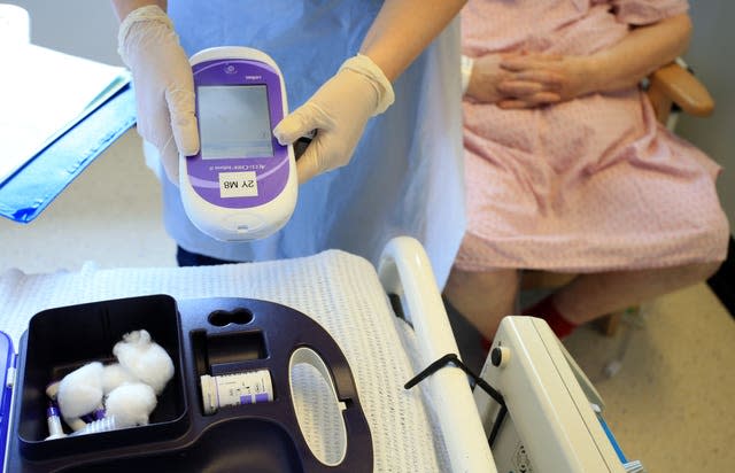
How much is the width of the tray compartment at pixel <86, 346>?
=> Approx. 127 mm
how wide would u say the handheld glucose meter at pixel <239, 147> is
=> Approx. 97 mm
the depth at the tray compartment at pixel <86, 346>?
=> Approx. 850 mm
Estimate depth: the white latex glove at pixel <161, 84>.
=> Approx. 929 mm
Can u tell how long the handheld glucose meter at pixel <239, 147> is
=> Approx. 165 mm
